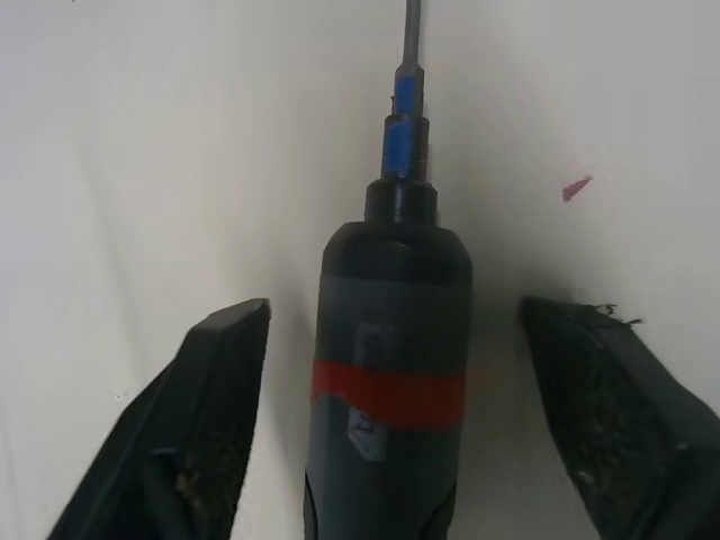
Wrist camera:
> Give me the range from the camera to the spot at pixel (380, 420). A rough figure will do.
Around 8 cm.
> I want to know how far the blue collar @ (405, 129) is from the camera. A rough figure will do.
Around 10 cm.
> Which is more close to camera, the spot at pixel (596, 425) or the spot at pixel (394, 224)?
The spot at pixel (596, 425).
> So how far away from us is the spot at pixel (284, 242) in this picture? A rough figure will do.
Around 13 cm.
